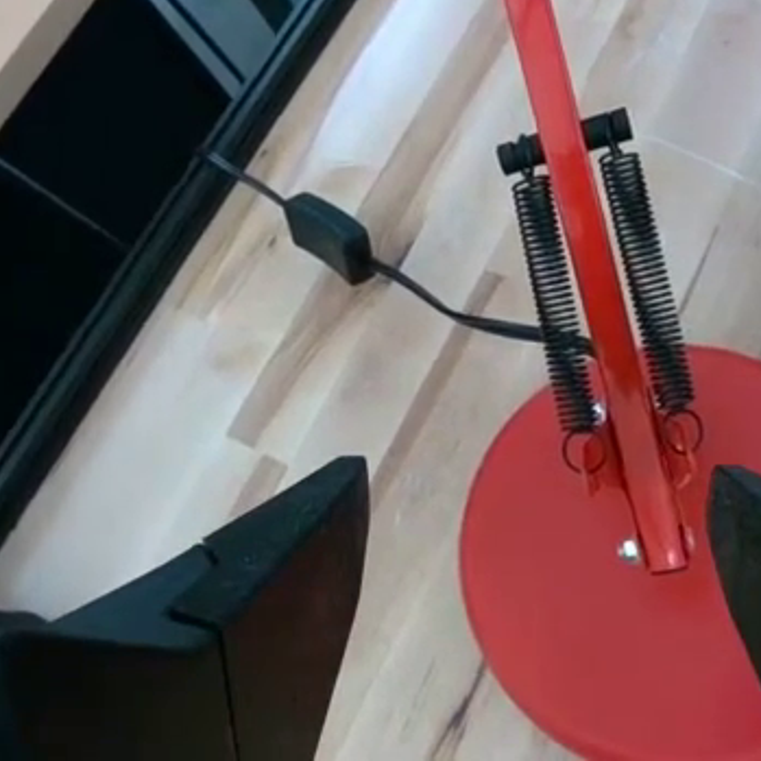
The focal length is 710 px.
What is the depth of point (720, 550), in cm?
10.0
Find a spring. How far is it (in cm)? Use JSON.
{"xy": [546, 260], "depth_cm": 17.5}
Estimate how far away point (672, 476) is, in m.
0.181
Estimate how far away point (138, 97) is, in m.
1.392
